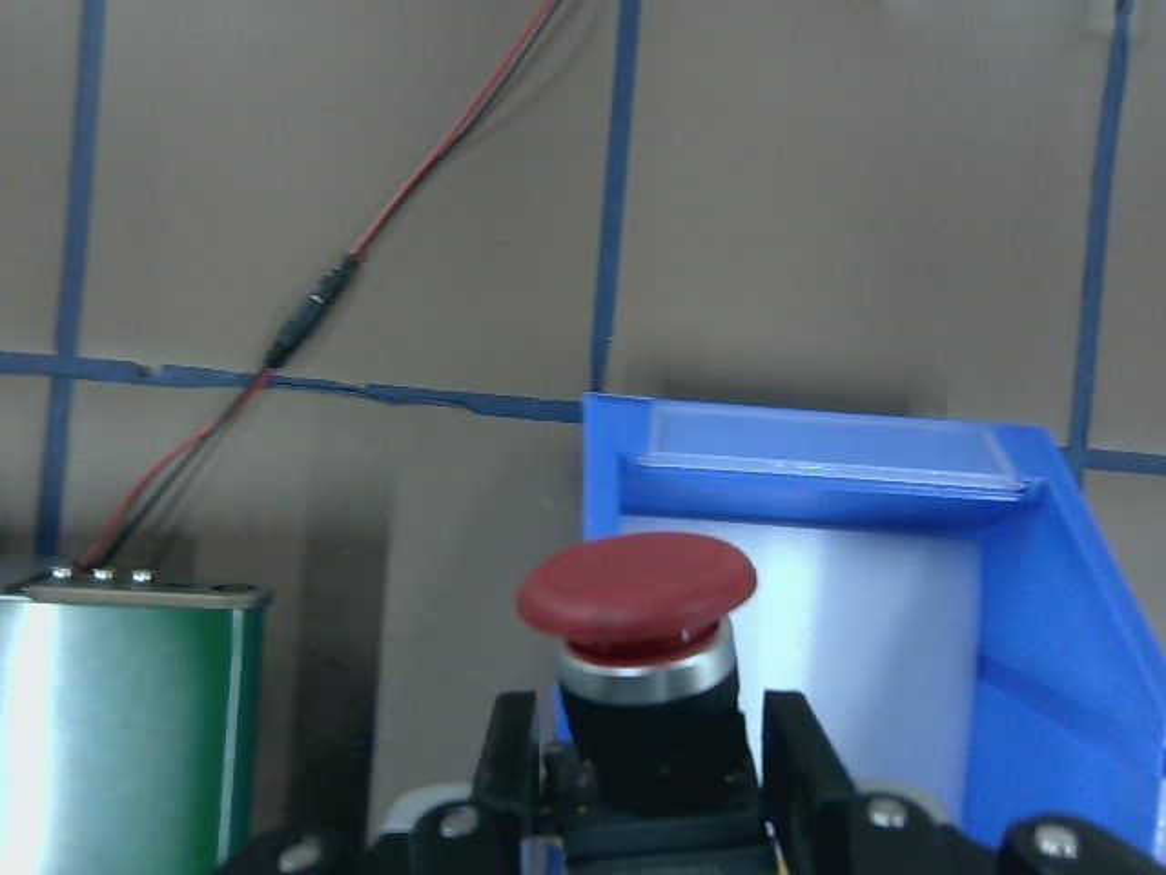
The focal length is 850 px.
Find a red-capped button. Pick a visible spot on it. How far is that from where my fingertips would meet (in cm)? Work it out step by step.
Where the fingertips would meet: pixel (649, 742), depth: about 16.0 cm
Red-capped button: pixel (645, 593), depth: about 13.8 cm
Forward = object depth - fingertip depth = 13.8 - 16.0 = -2.2 cm
Right of the fingertips: about -0.2 cm
Down from the fingertips: about -3.2 cm
Straight-line distance = sqrt(forward^2 + right^2 + down^2) = sqrt((-2.2)^2 + (-0.2)^2 + (-3.2)^2) = 3.9 cm
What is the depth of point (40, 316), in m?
0.375
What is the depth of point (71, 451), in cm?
37.6
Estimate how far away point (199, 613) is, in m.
0.311
